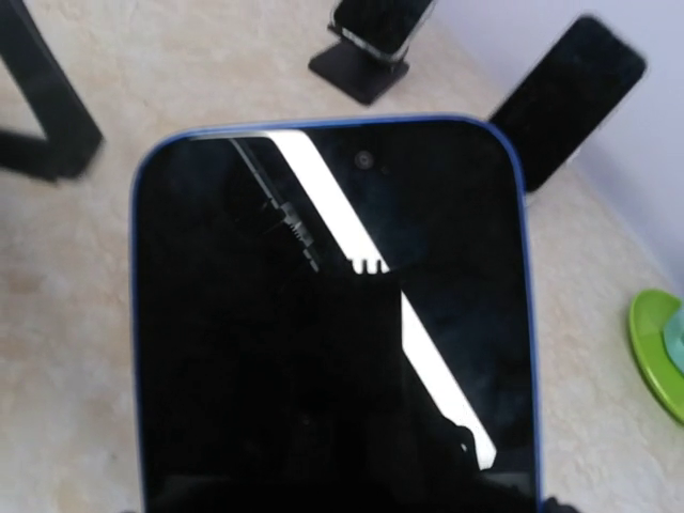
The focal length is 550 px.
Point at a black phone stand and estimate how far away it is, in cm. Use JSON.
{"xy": [353, 70], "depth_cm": 49.9}
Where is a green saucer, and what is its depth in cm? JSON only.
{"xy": [654, 307], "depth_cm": 46.1}
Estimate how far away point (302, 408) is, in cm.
9.3
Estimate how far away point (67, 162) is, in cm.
13.3
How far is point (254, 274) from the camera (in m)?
0.094
